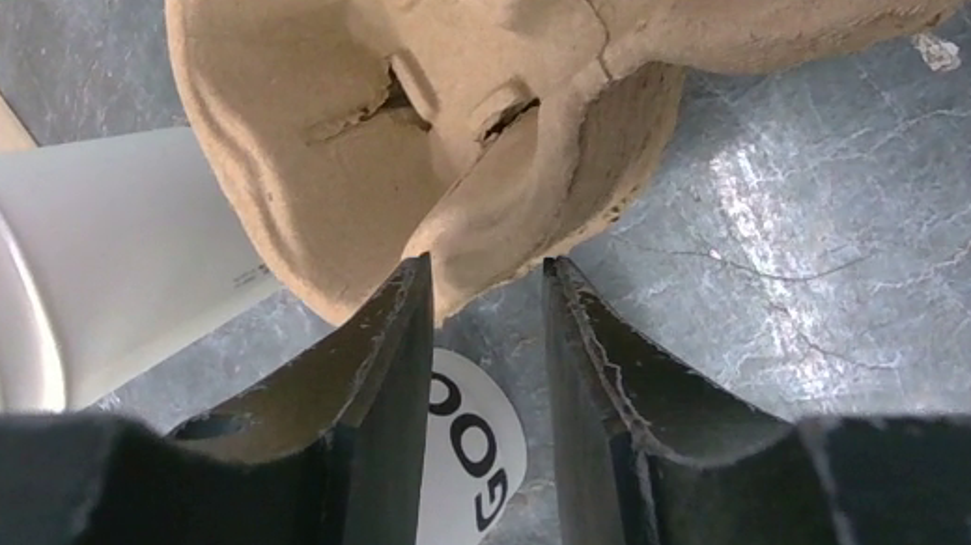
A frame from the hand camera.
Q: what's the side-to-side gap from the fingers to the cup at (0, 279)
Use m. Answer in a sentence.
A: It's 0.121 m to the left.
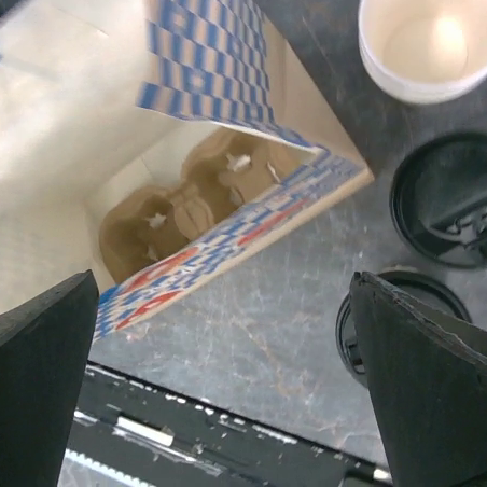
Q: what's the side-to-side gap from the fingers to the round black plastic lid at (469, 198)
Use m. Answer in a sentence.
A: It's 0.151 m to the right.
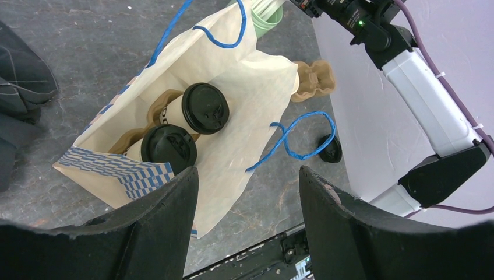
Q: what's the side-to-side gap from the fingers to the blue-and-white checked paper bag at (254, 77)
Use m. Answer in a sentence.
A: It's 0.010 m to the right.
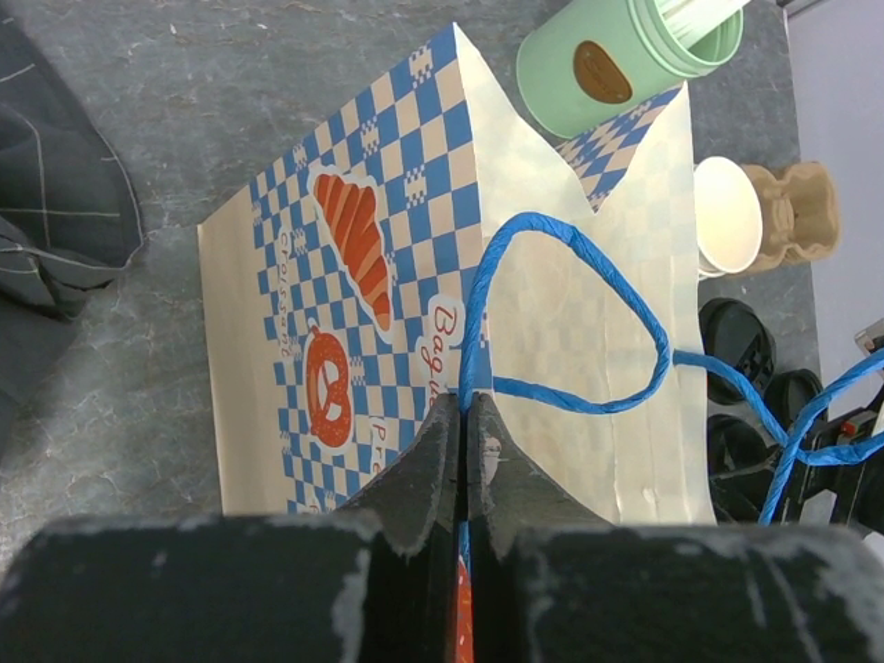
Q: what's the side-to-side gap from the fingers to the lid at (736, 337)
Use m. Answer in a sentence.
A: It's 0.218 m to the right.
